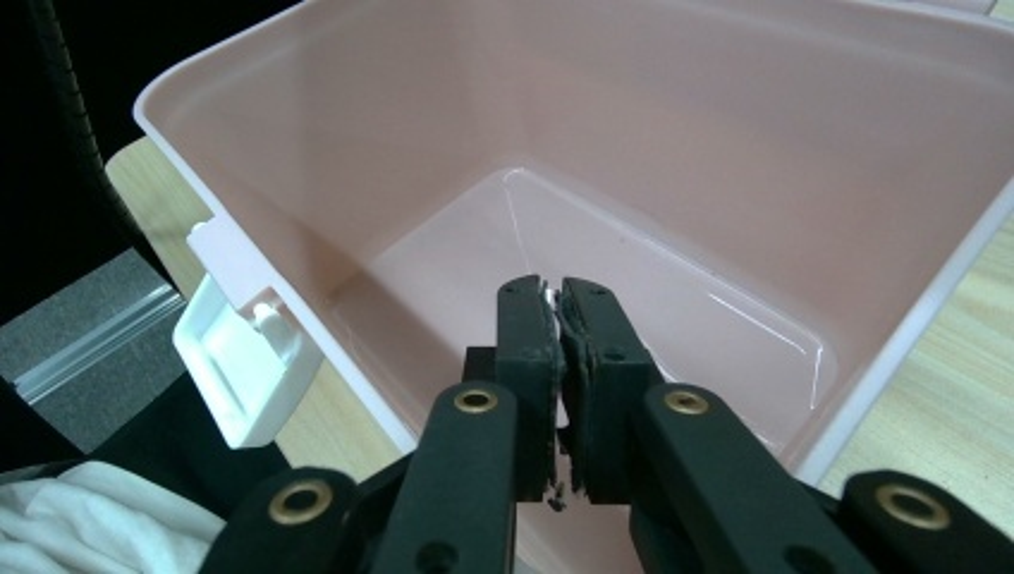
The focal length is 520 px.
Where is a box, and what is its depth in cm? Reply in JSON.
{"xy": [730, 156], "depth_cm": 19.4}
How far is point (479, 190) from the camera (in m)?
0.307
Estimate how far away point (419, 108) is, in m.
0.248
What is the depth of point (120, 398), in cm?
103.8
